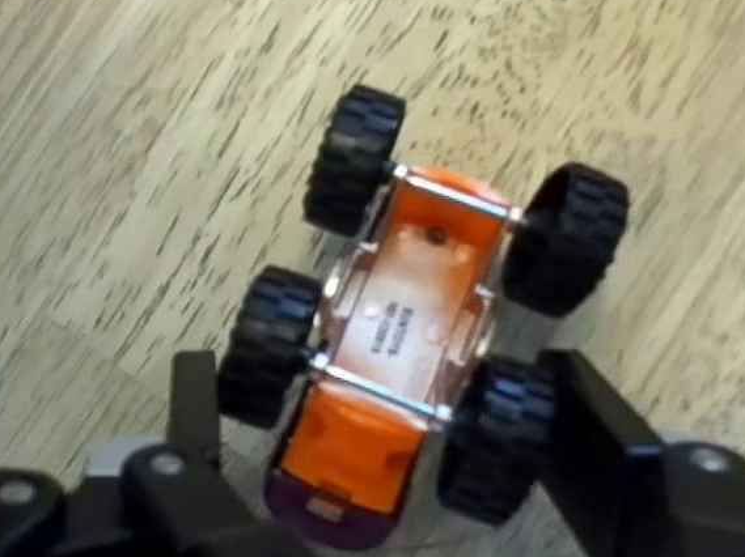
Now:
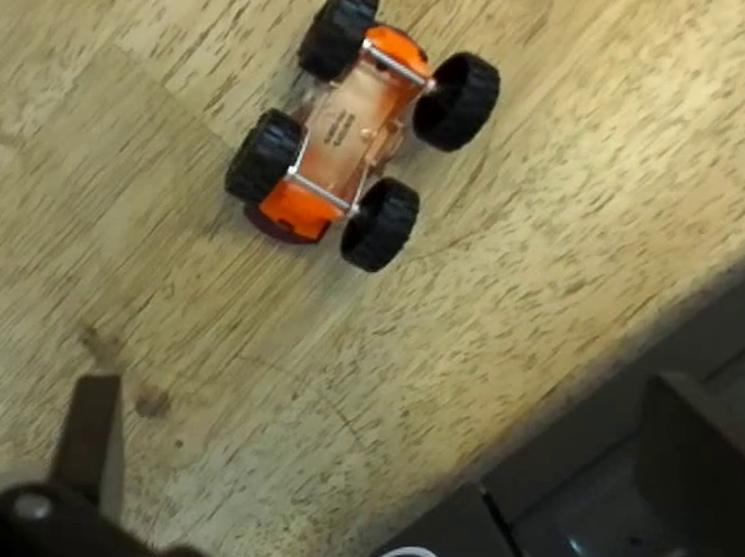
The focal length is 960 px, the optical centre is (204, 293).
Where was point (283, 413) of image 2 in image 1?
out of view
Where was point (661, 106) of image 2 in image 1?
out of view
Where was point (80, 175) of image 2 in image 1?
hidden
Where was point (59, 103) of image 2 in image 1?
out of view
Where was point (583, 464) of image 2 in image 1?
out of view
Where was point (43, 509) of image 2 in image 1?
on the gripper
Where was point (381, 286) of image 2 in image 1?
out of view
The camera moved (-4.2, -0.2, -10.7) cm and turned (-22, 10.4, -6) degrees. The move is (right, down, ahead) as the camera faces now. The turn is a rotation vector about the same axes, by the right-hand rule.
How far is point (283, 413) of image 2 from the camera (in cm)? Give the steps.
Same point in image 1: out of view, so can't triangulate
Depth ~ 34.3 cm
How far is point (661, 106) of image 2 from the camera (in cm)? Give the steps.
Same point in image 1: out of view, so can't triangulate
Depth ~ 30.2 cm
